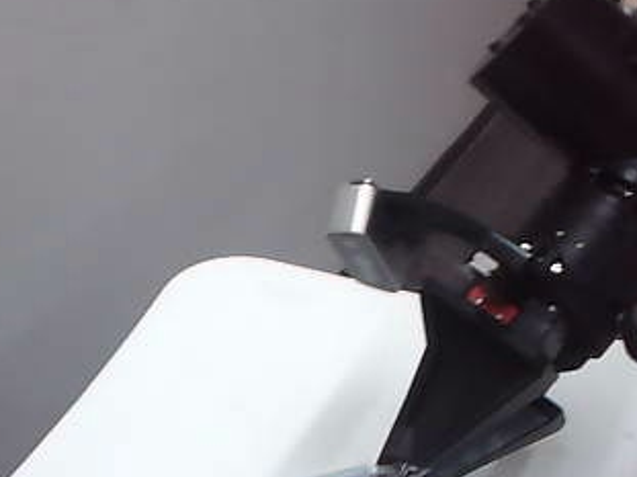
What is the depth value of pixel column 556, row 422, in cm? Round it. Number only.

41

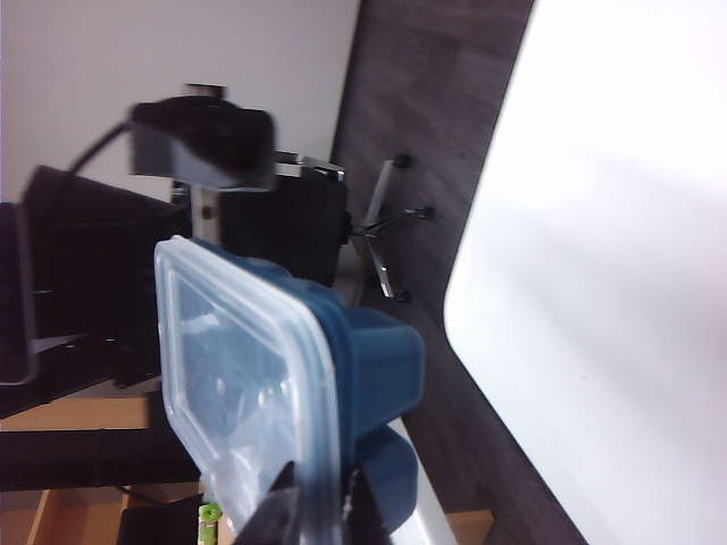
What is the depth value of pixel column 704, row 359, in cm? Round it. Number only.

28

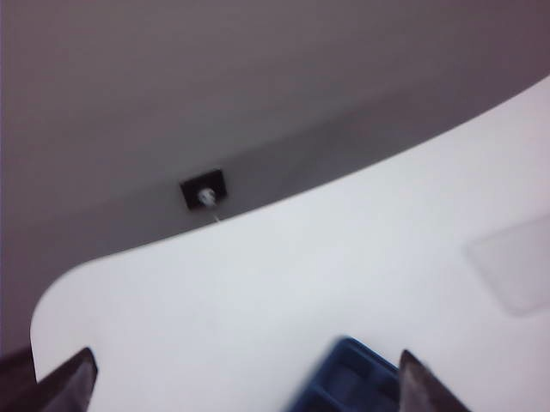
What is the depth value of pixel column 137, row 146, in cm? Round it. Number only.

63

